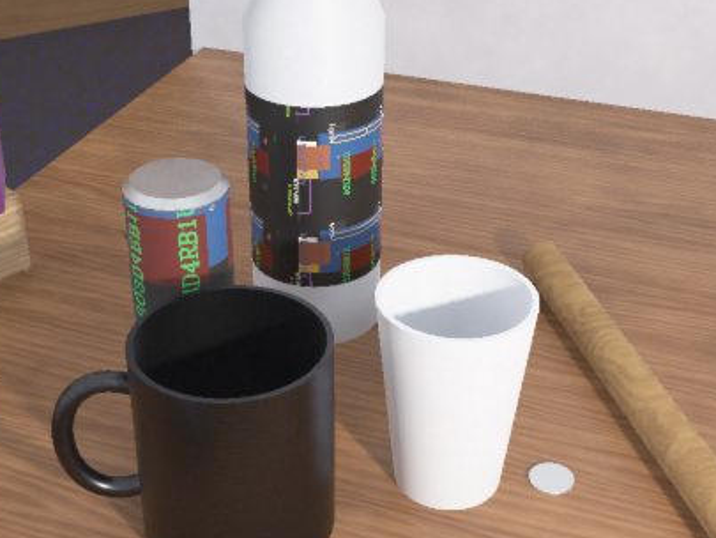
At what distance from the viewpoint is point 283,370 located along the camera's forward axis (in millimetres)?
592

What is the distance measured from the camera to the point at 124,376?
53.9 cm

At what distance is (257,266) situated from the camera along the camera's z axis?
71.1cm

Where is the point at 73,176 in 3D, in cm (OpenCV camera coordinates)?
(-21.0, -6.8, 90.1)

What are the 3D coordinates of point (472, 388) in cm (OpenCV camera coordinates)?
(5.1, 5.3, 54.9)

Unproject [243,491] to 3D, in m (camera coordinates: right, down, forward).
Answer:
(-0.049, 0.095, 0.523)

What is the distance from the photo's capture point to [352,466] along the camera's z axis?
623 millimetres

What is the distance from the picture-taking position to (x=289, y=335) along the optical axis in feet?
1.901

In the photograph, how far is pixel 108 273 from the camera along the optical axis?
783 millimetres

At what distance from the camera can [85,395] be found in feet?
1.763

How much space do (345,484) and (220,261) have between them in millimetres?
127

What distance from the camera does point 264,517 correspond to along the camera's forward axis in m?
0.534

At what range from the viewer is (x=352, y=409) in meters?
0.663
